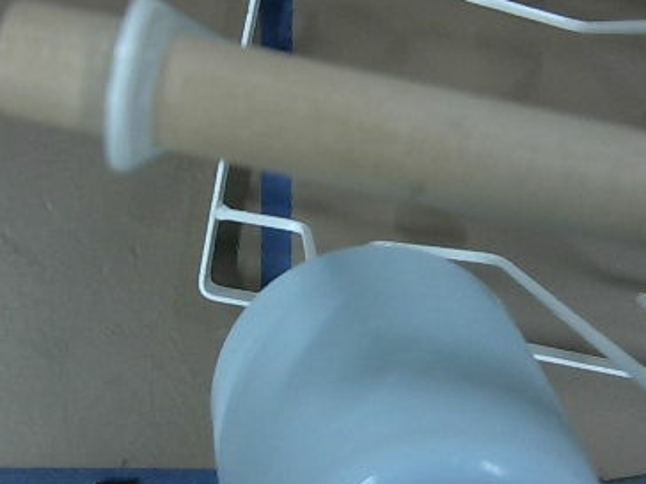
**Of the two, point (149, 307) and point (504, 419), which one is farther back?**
point (149, 307)

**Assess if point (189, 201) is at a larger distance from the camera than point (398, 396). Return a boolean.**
True

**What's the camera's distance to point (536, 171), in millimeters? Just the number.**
89

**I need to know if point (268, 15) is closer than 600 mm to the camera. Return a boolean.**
True

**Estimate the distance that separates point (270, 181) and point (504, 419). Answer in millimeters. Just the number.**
157

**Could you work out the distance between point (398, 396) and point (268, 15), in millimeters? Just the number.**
165

